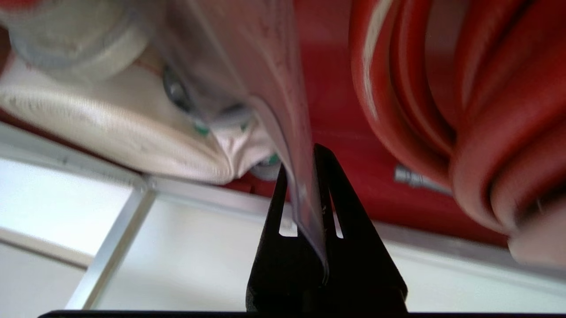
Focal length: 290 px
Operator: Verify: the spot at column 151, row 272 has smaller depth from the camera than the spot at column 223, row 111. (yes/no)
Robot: no
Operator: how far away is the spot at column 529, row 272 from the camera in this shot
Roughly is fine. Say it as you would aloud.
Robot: thirty-nine centimetres
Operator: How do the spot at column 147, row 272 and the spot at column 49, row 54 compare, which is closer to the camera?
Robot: the spot at column 49, row 54
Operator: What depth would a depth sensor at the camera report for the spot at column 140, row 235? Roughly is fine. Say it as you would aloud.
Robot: forty-nine centimetres
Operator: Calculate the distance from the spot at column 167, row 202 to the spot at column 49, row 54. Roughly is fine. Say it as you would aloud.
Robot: thirty-six centimetres
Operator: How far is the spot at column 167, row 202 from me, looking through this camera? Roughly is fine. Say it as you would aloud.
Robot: fifty centimetres
